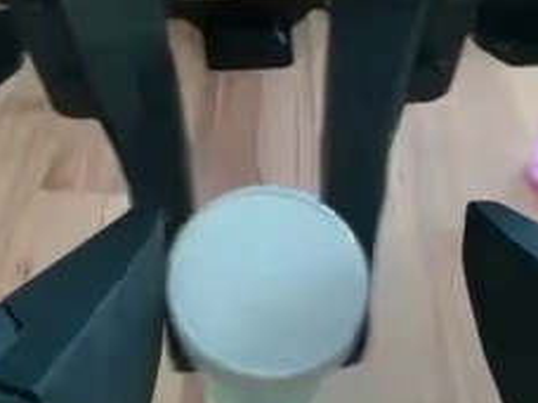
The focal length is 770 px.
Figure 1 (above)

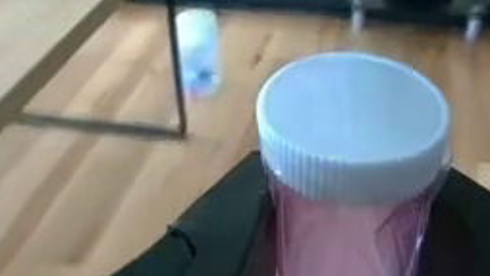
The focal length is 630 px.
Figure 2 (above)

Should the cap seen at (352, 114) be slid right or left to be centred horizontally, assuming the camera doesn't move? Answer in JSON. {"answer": "left"}
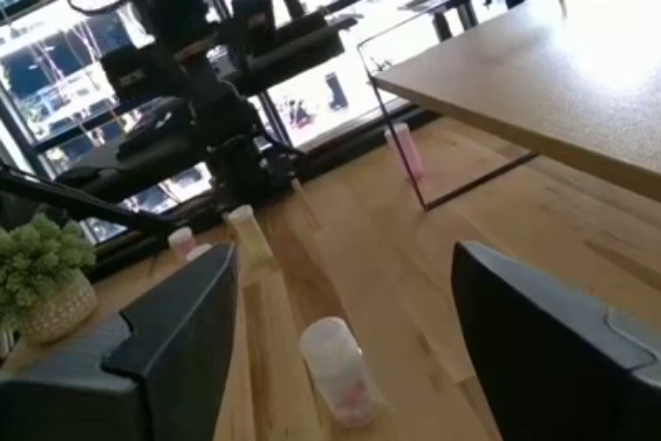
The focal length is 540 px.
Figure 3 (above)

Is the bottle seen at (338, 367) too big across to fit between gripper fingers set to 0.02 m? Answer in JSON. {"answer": true}
